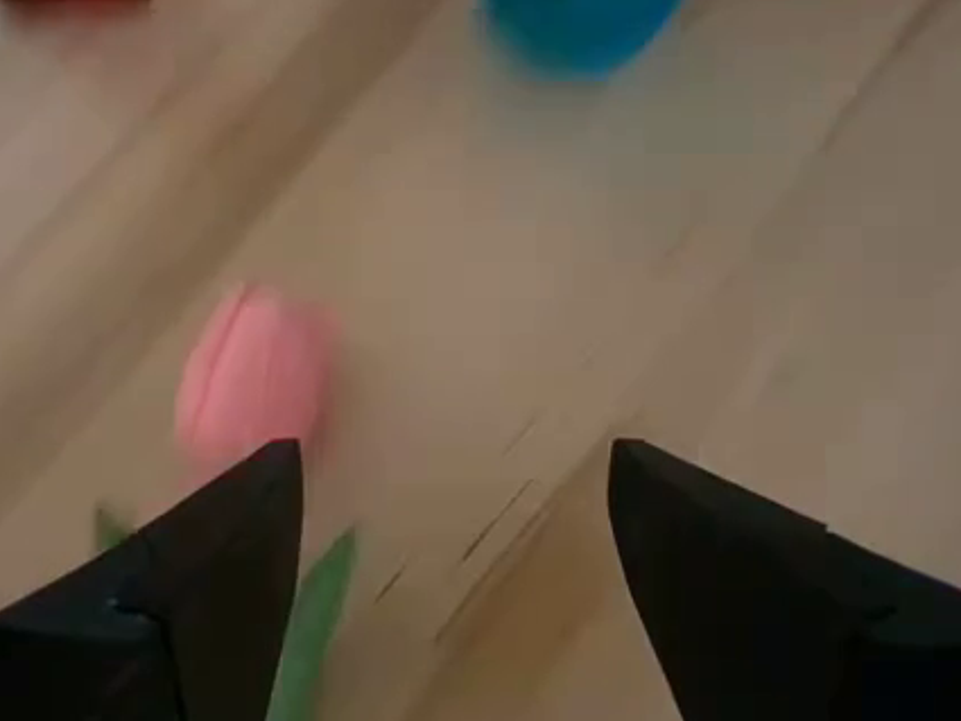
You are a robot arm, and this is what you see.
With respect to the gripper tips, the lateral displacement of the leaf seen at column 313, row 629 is 0.031 m left.
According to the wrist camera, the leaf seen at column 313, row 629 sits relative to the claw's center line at 0.071 m down.
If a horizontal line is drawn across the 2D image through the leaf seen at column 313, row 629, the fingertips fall above it.
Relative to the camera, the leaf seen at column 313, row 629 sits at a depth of 0.181 m.
